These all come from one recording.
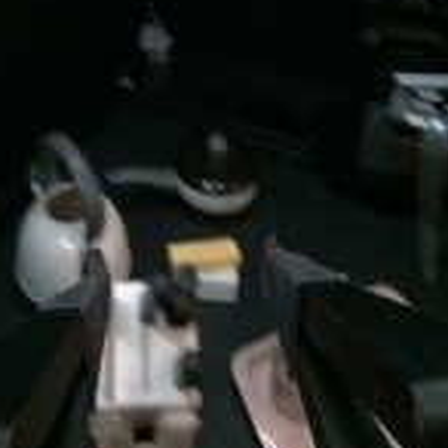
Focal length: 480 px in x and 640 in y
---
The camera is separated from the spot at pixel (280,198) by 64.7 cm.
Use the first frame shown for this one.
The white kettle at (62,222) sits 47.4 cm from the camera.
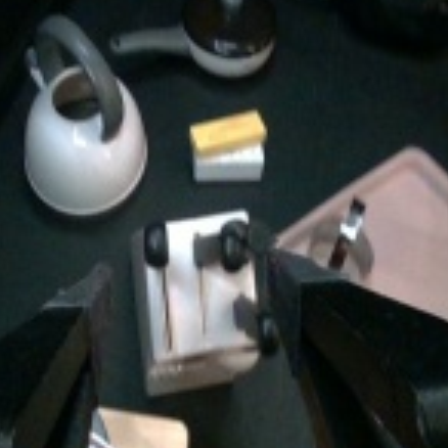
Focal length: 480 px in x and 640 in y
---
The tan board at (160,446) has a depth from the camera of 26.5 cm.
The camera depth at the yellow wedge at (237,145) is 48.1 cm.
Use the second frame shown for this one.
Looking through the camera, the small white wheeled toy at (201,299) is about 30.1 cm away.
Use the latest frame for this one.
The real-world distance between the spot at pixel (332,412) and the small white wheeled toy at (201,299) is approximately 18.8 cm.
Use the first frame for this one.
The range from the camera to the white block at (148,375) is 31.4 cm.
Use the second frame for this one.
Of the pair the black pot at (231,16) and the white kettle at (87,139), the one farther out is the black pot.
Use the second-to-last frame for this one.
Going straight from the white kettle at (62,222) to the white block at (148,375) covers 21.1 cm.
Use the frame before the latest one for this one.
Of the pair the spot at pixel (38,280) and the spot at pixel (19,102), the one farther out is the spot at pixel (19,102).
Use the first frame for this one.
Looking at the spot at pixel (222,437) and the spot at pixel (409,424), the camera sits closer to the spot at pixel (409,424).
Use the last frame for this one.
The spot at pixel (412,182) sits 51.8 cm from the camera.
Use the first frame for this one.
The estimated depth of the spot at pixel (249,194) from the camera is 60.7 cm.
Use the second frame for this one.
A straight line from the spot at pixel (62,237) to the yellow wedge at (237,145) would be 18.3 cm long.
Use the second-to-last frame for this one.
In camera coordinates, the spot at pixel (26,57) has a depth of 55.3 cm.
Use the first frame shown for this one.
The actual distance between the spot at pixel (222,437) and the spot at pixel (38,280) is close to 21.3 cm.
